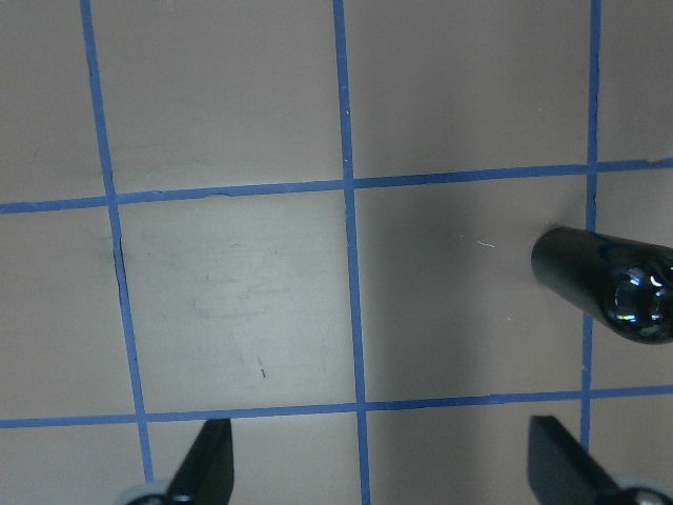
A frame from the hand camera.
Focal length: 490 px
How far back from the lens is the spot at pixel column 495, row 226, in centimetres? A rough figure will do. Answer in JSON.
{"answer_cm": 49}
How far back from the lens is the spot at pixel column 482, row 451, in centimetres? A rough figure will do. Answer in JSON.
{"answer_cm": 53}
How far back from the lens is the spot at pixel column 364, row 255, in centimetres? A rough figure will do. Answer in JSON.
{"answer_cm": 50}
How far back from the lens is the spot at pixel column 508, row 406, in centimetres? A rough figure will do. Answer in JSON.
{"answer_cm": 52}
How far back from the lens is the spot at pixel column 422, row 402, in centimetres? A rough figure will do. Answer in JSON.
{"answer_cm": 52}
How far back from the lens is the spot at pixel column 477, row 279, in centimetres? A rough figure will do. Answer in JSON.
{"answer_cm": 50}
